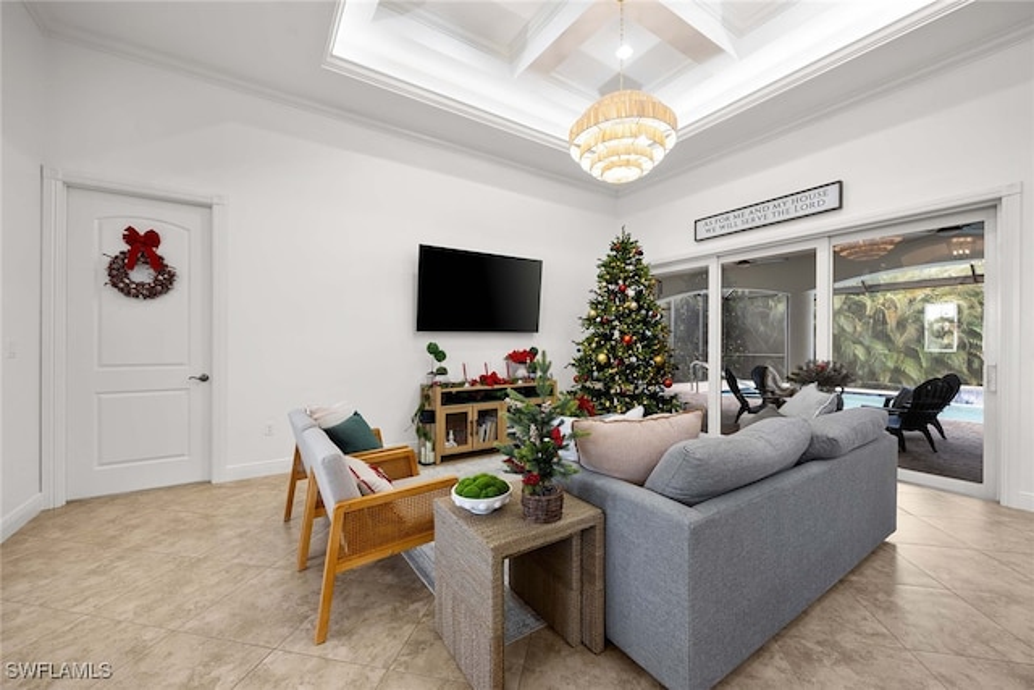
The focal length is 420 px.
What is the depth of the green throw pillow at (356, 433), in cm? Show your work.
Opposite edges: (340, 451), (377, 430)
Real size ≈ 25.0 cm
Apparent size = √((377 - 340)² + (451 - 430)²) = 43 px
Distance from the camera = focal length · real size / apparent size = 420 · 25.0 / 43 = 244.2 cm
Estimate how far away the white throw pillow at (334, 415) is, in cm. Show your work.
Opposite edges: (309, 417), (355, 410)
Real size ≈ 26.5 cm
Apparent size = √((355 - 309)² + (417 - 410)²) = 47 px
Distance from the camera = focal length · real size / apparent size = 420 · 26.5 / 47 = 236.8 cm
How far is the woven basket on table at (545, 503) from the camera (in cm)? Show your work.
Opposite edges: (520, 504), (564, 504)
Real size ≈ 14.9 cm
Apparent size = 564 - 520 = 44 px
Distance from the camera = focal length · real size / apparent size = 420 · 14.9 / 44 = 142.2 cm
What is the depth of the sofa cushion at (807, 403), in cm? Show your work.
Opposite edges: (786, 399), (836, 405)
Real size ≈ 33.6 cm
Apparent size = √((836 - 786)² + (405 - 399)²) = 50 px
Distance from the camera = focal length · real size / apparent size = 420 · 33.6 / 50 = 282.2 cm
